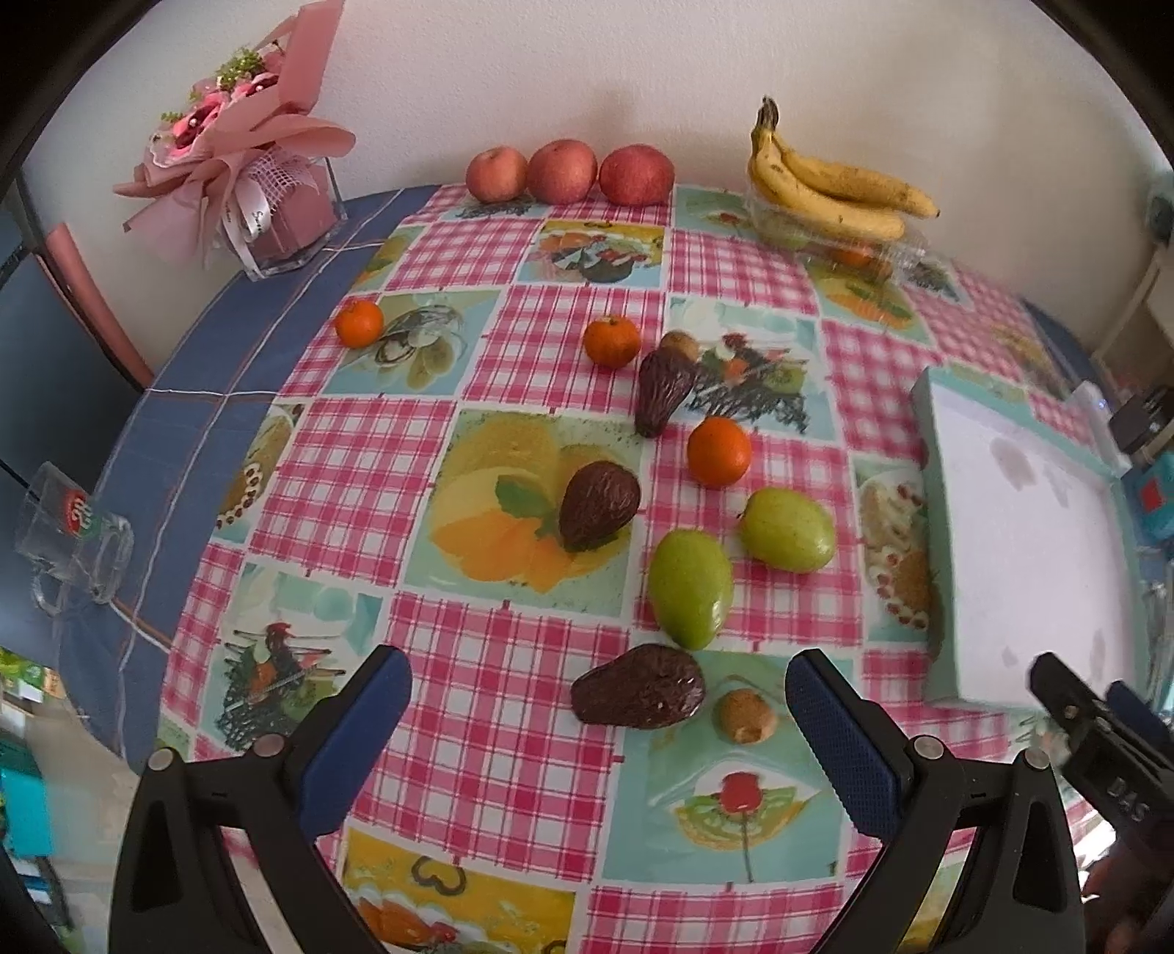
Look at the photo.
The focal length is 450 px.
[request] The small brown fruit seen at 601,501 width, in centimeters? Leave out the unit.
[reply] 4.5
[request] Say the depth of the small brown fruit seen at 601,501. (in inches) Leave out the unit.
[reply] 8.3
